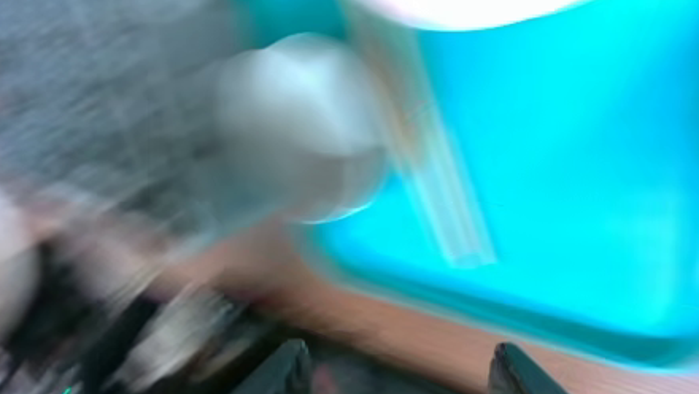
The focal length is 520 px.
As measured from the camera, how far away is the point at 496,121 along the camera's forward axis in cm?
29.9

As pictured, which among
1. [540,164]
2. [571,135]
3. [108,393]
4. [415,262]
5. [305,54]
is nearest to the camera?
[571,135]

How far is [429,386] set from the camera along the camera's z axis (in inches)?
17.42

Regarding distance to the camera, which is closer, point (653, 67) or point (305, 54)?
point (653, 67)

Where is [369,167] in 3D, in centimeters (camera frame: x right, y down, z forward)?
(1.5, -2.1, 36.3)

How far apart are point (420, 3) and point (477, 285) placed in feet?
0.648

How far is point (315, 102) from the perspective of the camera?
361 millimetres

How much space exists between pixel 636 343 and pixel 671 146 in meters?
0.127

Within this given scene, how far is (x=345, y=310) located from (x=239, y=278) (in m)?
0.163

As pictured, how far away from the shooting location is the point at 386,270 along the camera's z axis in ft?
1.367

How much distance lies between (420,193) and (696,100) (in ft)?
0.600

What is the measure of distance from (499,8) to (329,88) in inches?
5.56

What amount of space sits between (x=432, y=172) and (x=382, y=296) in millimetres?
143

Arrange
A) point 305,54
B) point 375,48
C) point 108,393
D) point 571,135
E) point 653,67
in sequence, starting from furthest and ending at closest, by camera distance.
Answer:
point 108,393 → point 305,54 → point 375,48 → point 571,135 → point 653,67

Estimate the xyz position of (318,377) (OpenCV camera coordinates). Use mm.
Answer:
(-29, 177, 516)

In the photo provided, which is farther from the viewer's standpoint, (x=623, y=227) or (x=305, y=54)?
(x=305, y=54)

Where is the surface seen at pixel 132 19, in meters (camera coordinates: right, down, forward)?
(-0.149, -0.123, 0.366)

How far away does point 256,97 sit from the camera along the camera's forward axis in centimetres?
37.3

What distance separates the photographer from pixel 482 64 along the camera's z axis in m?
0.290

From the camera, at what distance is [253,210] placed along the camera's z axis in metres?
0.415

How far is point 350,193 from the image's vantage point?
356mm

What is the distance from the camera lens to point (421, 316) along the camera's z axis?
419 mm

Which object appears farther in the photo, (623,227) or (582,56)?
(623,227)
